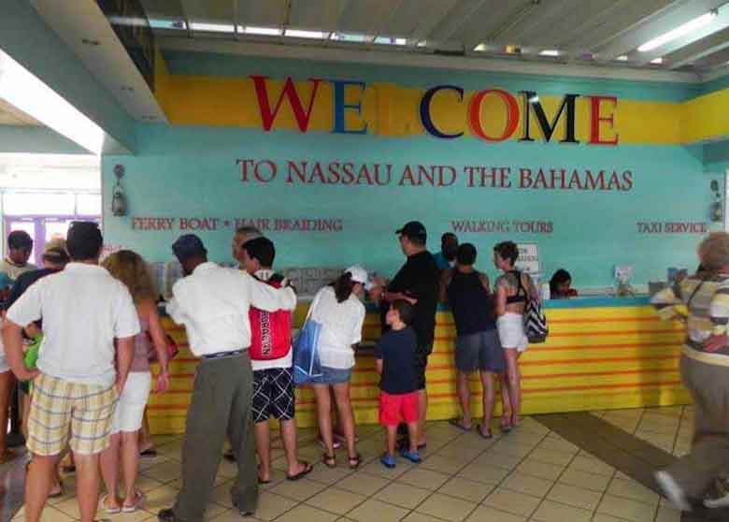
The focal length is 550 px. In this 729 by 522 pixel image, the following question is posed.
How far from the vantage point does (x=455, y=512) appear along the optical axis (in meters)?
3.07

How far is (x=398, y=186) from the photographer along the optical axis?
6168mm

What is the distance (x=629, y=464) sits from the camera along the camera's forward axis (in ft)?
12.3

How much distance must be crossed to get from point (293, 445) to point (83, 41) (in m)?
2.70

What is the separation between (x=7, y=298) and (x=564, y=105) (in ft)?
19.4

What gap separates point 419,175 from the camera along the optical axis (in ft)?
20.4

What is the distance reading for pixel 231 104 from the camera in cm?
577

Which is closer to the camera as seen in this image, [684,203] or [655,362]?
[655,362]

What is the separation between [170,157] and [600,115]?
5007 mm

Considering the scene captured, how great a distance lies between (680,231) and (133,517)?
686 cm

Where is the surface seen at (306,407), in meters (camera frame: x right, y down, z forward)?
(-0.48, 1.20, 4.50)

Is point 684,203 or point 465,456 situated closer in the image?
point 465,456

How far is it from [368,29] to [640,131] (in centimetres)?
376

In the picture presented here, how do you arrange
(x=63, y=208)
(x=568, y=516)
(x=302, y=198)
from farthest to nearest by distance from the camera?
1. (x=63, y=208)
2. (x=302, y=198)
3. (x=568, y=516)

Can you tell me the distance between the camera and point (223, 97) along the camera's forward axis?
5.75 metres

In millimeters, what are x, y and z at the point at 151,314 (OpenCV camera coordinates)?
(-1176, 297, 3043)

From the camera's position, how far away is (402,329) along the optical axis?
366cm

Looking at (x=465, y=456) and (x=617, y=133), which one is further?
(x=617, y=133)

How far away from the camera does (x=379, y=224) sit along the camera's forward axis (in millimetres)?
6141

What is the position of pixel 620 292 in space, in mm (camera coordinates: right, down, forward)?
(3065, 375, 6598)

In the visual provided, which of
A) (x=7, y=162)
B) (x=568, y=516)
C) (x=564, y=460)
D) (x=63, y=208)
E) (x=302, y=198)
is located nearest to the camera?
(x=568, y=516)

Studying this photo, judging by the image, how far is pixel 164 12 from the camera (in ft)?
16.1

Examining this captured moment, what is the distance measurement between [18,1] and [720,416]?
4.06m
